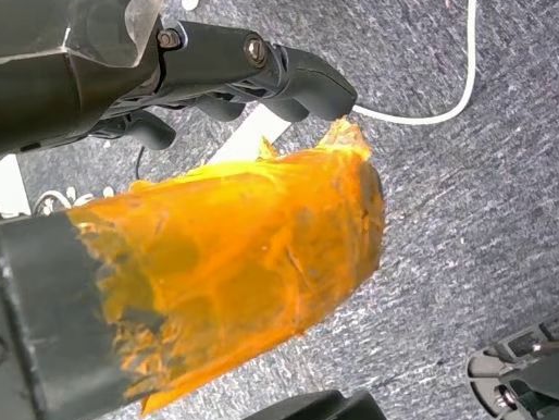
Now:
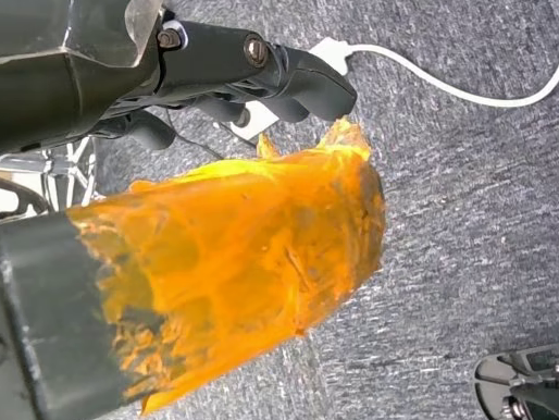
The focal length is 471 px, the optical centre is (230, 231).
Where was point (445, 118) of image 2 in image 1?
[386, 142]
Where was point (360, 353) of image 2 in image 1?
[360, 377]
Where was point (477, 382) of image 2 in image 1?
[472, 381]
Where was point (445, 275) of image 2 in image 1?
[420, 285]
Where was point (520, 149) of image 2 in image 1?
[456, 157]
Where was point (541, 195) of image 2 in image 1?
[484, 193]
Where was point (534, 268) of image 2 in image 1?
[495, 260]
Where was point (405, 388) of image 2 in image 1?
[409, 404]
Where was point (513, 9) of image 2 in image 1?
[420, 40]
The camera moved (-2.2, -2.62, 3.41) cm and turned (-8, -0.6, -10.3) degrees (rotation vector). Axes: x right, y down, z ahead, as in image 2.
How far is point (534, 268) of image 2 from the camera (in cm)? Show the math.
Match in image 1: (495, 260)
Lens distortion: small
With the camera's turn undone = (495, 260) rotated by (8, 0.6, 10.3) degrees = (496, 242)
Parallax in x = 496 - 534 = -38 px
Pixels from centre = 496 - 230 = 266 px
Depth = (focal length * move right - pixels from centre * move ahead) / parallax = (471 * (-2.2) - 266 * 3.41) / (-38) = (-1036.2 - 907.06) / (-38) = -1943.26 / (-38) = 51.1 cm
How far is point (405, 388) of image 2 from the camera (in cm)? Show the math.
Match in image 1: (409, 404)
Lens distortion: small
With the camera's turn undone = (409, 404) rotated by (8, 0.6, 10.3) degrees = (380, 361)
Parallax in y = 361 - 388 = -27 px
Pixels from centre = 361 - 231 = 130 px
Depth = (focal length * move down - pixels from centre * move ahead) / parallax = (471 * (-2.62) - 130 * 3.41) / (-27) = (-1234.02 - 443.3) / (-27) = -1677.32 / (-27) = 62.1 cm
